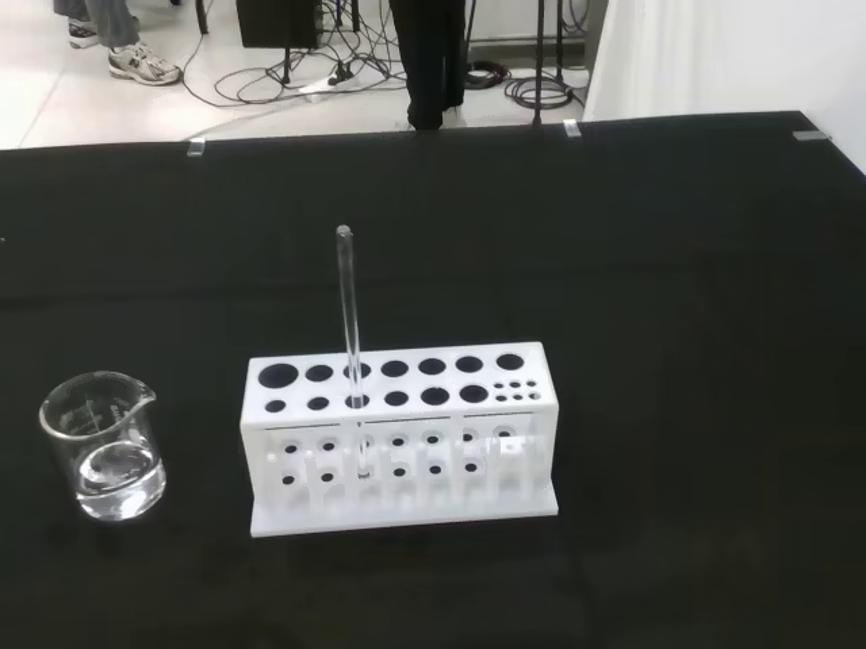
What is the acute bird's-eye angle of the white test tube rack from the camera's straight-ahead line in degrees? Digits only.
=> 86
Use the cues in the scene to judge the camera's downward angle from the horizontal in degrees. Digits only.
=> 40
